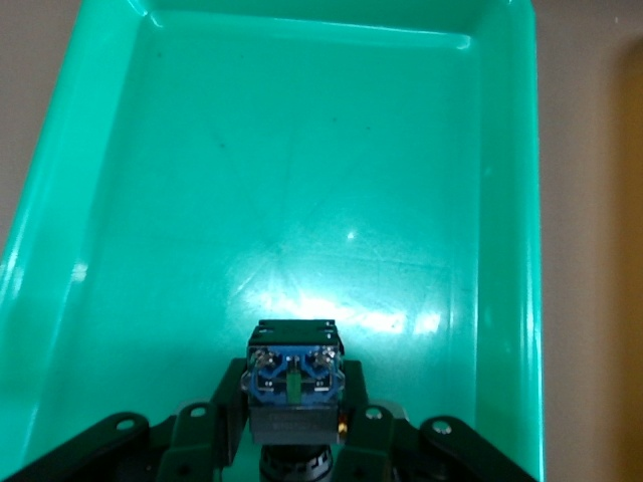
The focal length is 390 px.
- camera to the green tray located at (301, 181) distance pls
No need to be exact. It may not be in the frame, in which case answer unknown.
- 22 cm.
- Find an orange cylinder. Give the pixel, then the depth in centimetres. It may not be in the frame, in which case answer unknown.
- unknown
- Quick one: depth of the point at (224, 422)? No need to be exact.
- 12 cm.
